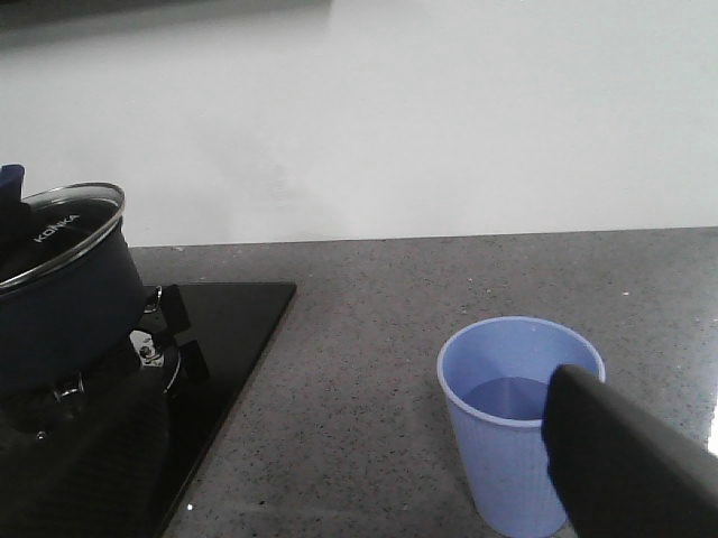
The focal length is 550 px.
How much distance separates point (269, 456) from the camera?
0.40 meters

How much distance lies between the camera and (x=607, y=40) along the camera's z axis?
1.650 feet

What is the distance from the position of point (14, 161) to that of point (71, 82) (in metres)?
0.15

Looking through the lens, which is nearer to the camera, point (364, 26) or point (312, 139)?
point (364, 26)

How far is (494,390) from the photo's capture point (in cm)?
33.3

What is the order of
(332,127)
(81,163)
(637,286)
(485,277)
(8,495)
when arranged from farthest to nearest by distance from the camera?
(81,163), (332,127), (485,277), (637,286), (8,495)

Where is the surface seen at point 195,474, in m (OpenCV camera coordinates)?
(-0.119, 0.154, 0.393)

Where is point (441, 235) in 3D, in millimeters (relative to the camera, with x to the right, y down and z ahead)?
(92, -25, 644)

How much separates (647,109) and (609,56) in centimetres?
6.5

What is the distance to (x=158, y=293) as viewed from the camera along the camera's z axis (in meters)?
0.50

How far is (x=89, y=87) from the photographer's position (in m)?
0.63

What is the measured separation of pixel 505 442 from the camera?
264mm

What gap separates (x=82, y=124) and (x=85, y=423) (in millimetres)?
669

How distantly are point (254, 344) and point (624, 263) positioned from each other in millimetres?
363

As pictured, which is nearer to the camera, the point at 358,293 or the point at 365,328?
the point at 365,328

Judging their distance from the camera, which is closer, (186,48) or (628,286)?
(628,286)

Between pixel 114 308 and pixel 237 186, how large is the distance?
27.5 centimetres

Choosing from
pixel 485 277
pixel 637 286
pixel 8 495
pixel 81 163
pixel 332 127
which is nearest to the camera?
pixel 8 495

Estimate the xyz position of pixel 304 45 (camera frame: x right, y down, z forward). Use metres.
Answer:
(-0.059, -0.215, 0.559)

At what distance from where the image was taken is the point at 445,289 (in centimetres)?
54.8

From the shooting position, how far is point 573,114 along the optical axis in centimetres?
54.3

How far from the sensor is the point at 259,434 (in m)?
0.42

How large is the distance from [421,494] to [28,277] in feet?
0.95
